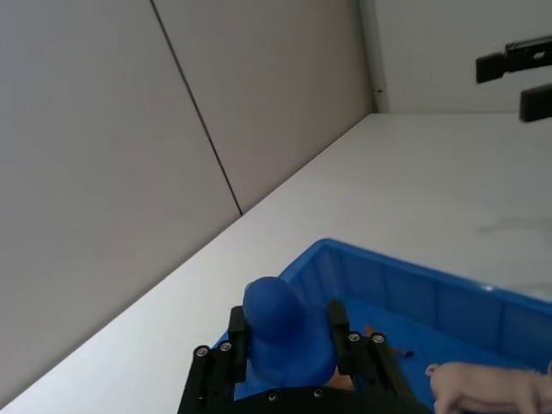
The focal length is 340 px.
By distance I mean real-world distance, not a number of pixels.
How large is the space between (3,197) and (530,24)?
2.430 feet

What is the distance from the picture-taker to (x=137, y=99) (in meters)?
0.43

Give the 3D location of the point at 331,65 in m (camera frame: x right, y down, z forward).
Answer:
(0.109, -0.280, 0.667)

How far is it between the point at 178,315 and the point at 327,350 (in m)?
0.30

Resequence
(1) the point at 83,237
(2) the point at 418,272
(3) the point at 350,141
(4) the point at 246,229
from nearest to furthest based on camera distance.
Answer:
(2) the point at 418,272
(1) the point at 83,237
(4) the point at 246,229
(3) the point at 350,141

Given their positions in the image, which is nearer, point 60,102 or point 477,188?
point 60,102

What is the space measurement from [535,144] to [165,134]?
1.745 feet

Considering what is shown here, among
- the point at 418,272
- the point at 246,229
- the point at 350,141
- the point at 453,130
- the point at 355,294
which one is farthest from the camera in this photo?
the point at 350,141

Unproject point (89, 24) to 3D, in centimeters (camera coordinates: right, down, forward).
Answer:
(-20.8, -20.4, 37.5)

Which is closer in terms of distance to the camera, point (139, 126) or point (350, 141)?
point (139, 126)

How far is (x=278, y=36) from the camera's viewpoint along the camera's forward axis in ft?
1.85

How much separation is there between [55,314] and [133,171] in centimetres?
19.3

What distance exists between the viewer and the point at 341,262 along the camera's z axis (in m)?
0.34

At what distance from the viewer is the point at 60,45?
36.0 centimetres

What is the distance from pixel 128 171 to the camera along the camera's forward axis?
435 millimetres

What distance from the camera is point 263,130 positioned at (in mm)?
581

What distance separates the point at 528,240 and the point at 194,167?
0.42m

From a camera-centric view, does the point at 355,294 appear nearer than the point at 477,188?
Yes

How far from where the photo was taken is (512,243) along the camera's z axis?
0.36 meters

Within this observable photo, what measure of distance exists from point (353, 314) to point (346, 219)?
6.62 inches

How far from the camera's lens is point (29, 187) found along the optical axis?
363 millimetres

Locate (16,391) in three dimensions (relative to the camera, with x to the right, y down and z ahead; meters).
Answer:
(-0.293, 0.208, 0.386)

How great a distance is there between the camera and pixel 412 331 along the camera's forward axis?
309 mm
